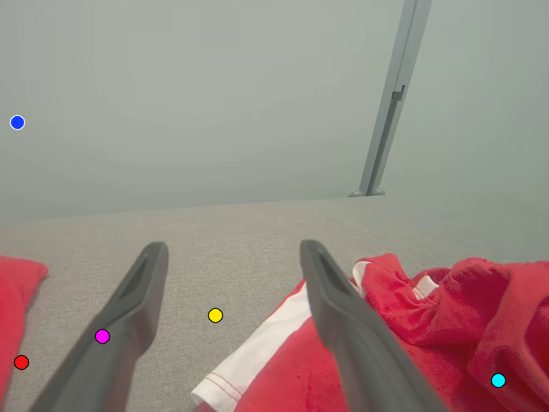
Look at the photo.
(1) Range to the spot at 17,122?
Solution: The depth at the spot at 17,122 is 550 mm.
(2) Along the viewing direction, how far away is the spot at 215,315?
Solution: The z-distance from the camera to the spot at 215,315 is 273 mm.
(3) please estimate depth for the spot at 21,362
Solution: The z-distance from the camera to the spot at 21,362 is 203 mm.
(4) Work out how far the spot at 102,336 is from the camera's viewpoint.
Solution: The distance between the lens and the spot at 102,336 is 67 mm.
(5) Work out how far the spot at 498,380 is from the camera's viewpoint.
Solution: In this image, the depth of the spot at 498,380 is roughly 193 mm.
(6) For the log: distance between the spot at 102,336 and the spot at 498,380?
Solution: Straight-line distance, the spot at 102,336 to the spot at 498,380: 219 mm.
